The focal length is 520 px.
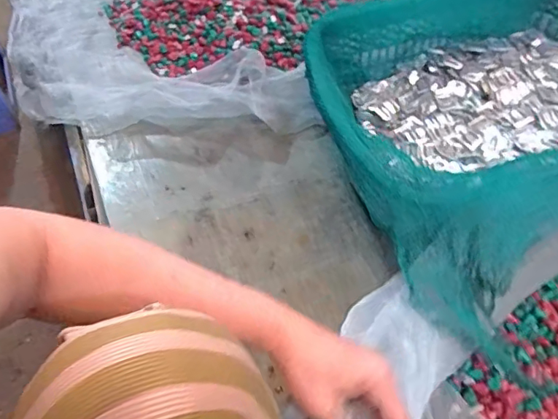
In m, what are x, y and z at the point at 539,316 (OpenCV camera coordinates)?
(0.315, 0.132, 0.671)

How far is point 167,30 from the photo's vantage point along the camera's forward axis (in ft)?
3.069

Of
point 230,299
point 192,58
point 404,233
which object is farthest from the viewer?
point 192,58

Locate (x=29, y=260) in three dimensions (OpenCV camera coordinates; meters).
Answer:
(-0.169, 0.034, 0.334)

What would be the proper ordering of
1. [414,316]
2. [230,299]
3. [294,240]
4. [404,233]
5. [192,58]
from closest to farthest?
1. [230,299]
2. [414,316]
3. [404,233]
4. [294,240]
5. [192,58]

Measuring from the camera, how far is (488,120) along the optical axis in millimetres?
797

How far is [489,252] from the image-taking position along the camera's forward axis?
557 millimetres

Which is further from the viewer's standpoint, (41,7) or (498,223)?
(41,7)

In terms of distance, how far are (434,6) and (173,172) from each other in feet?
1.490

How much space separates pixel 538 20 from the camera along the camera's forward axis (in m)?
0.866

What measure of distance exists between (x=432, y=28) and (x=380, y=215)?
354mm

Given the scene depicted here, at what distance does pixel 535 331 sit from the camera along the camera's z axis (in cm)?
65.6

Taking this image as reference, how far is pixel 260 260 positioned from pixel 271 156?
0.178m

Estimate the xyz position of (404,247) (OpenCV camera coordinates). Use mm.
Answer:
(132, 41, 577)

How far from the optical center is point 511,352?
639 mm

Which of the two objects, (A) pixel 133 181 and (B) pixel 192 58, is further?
(B) pixel 192 58

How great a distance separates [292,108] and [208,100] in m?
0.136

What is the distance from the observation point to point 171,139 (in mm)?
848

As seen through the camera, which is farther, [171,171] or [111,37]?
[111,37]

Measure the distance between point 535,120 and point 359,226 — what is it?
11.59 inches

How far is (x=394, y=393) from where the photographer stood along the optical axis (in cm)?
38.2

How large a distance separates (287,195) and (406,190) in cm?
20.8

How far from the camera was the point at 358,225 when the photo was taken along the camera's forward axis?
0.769 metres
